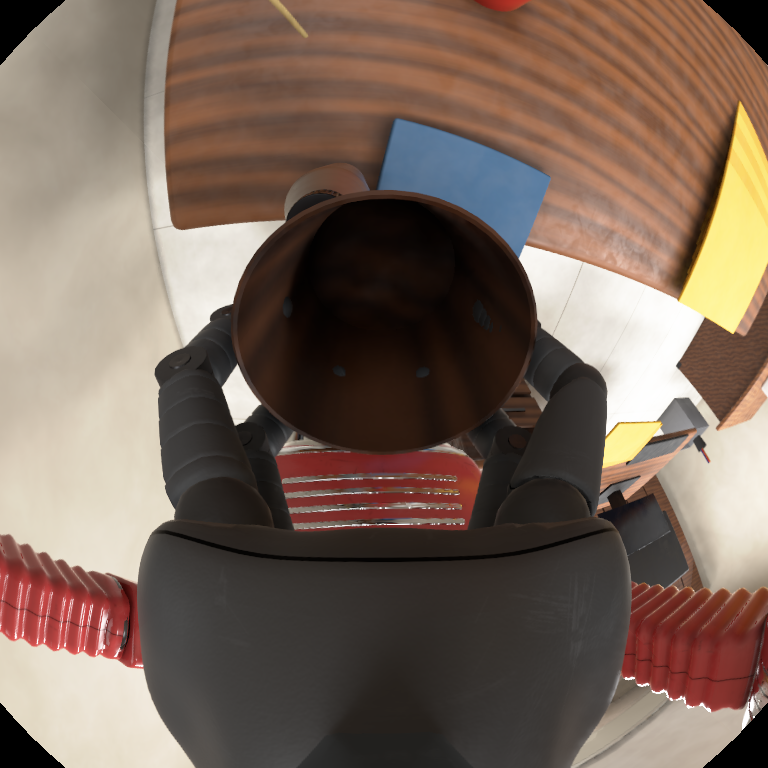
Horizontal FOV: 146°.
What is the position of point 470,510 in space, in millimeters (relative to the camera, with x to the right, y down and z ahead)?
(103, 151, 326)

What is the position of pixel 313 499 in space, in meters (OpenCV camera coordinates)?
(-0.076, 0.125, 0.304)

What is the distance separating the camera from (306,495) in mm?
306

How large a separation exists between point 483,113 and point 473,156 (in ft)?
0.25

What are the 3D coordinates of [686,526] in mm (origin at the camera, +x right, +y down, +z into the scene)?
(4044, 1905, 2208)

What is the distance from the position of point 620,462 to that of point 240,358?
152.5 cm

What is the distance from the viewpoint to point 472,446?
976mm

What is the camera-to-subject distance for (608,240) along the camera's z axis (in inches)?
15.88

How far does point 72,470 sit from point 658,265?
1.65m

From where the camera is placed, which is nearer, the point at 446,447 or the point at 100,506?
the point at 446,447

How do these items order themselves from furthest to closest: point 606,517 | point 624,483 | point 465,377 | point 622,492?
point 622,492, point 624,483, point 606,517, point 465,377

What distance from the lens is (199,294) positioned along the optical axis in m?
1.15

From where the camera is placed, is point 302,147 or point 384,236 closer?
point 384,236

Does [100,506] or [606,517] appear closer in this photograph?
[100,506]

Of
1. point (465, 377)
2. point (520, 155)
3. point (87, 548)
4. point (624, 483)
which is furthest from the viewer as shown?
point (624, 483)

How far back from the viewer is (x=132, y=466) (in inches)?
34.14

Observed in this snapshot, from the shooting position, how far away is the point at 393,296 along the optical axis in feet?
0.51

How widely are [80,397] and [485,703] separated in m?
1.13

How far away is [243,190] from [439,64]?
32.0 centimetres

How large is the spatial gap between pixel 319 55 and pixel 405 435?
451mm

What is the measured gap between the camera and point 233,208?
1.122 ft

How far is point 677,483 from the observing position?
2.54 meters

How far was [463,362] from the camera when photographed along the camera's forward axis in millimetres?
123
